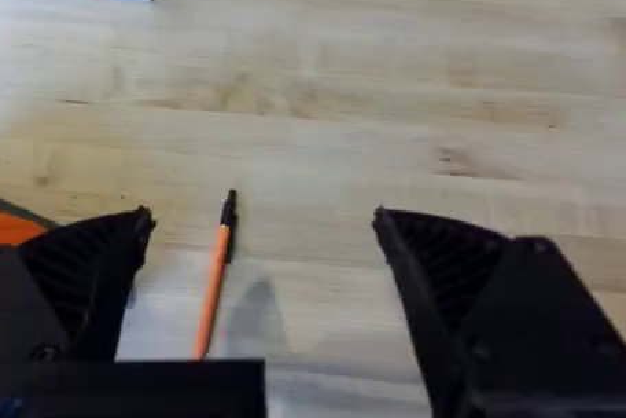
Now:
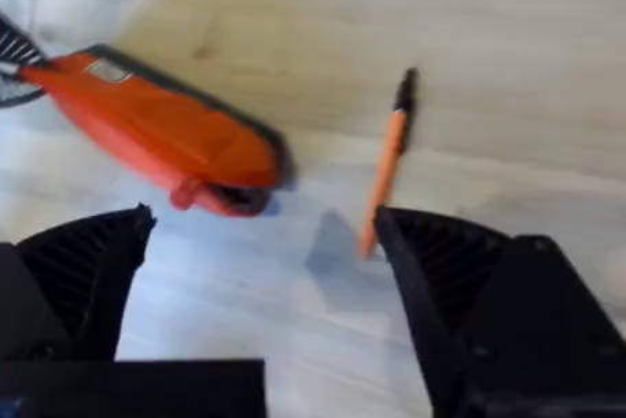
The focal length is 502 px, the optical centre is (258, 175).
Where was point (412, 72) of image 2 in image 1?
[233, 192]
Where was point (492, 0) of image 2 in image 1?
[290, 138]
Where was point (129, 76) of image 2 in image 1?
out of view
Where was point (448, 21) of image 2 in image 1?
[259, 153]
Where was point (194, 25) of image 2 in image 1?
[36, 155]
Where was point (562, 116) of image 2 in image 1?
[349, 224]
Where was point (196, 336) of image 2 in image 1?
out of view
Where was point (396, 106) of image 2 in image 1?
[222, 221]
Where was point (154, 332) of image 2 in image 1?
out of view
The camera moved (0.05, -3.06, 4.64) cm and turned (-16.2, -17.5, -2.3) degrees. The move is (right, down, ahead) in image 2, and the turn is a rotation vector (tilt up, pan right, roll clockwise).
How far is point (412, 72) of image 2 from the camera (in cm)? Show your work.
Same point in image 1: (233, 192)
Lens distortion: small
Without the rotation = (233, 192) rotated by (16.2, 17.5, 2.3) degrees = (394, 47)
Parallax in y = 47 - 72 = -25 px
Pixels from centre = 47 - 175 = -128 px
Depth = (focal length * move down - pixels from centre * move ahead) / parallax = (502 * (-3.06) - (-128) * 4.64) / (-25) = (-1536.12 - (-593.92)) / (-25) = -942.2 / (-25) = 37.7 cm
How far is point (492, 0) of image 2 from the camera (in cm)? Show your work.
Same point in image 1: (290, 138)
Lens distortion: small
Without the rotation = (290, 138) rotated by (16.2, 17.5, 2.3) degrees = (466, -17)
Parallax in x = 466 - 492 = -26 px
Pixels from centre = 466 - 258 = 208 px
Depth = (focal length * move right - pixels from centre * move ahead) / parallax = (502 * 0.05 - 208 * 4.64) / (-26) = (25.1 - 965.12) / (-26) = -940.02 / (-26) = 36.2 cm
